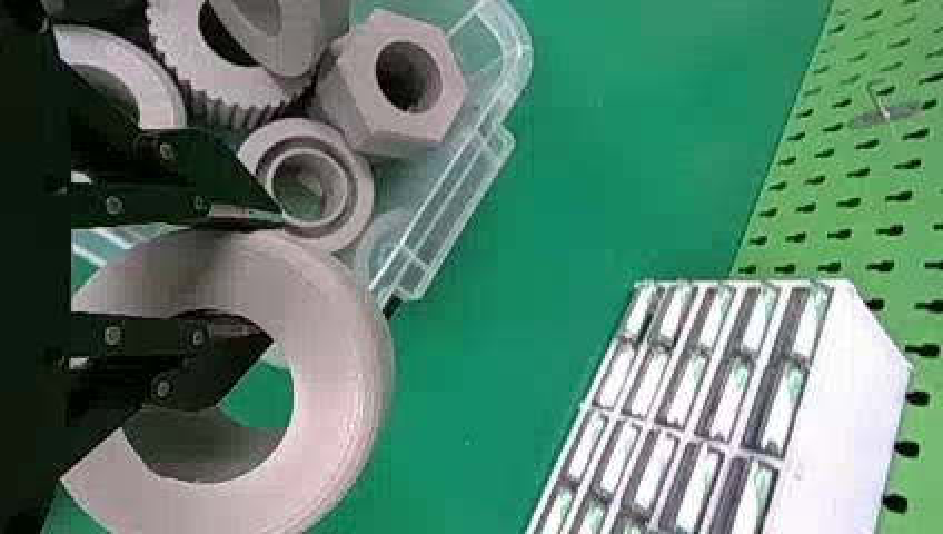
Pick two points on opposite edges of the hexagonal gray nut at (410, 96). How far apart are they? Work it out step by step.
Physical size ~ 8.7 cm
Edge pixels: (339, 57), (454, 120)
Size in the image = sqrt((454 - 339)**2 + (120 - 57)**2) = 131 px
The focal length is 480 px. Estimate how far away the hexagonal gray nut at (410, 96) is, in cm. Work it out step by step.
Depth = focal length * physical size / size in the image = 480 * 8.7 / 131 = 31.9 cm
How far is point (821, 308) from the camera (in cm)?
39.3
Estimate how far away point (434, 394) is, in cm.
45.0
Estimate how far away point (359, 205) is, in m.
0.363
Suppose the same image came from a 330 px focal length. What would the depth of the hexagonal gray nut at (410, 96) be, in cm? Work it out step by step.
Depth = focal length * physical size / size in the image = 330 * 8.7 / 131 = 21.9 cm
